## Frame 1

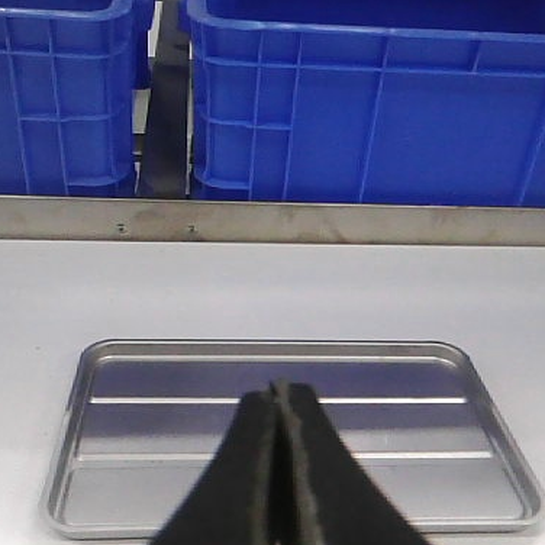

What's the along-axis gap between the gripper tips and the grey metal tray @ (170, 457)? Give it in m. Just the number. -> 0.204
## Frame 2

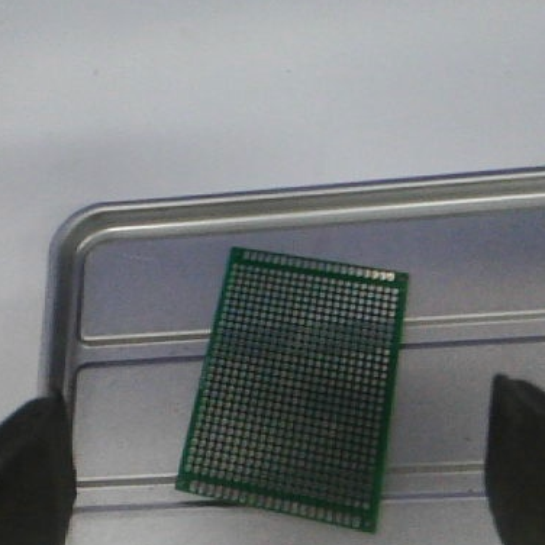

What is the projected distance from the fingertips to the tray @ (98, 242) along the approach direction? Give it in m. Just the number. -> 0.138
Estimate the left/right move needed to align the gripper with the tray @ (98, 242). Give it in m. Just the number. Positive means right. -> -0.063
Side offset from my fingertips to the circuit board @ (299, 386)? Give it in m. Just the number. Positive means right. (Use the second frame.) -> 0.007
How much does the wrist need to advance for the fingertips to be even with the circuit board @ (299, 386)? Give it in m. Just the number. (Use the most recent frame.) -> 0.096
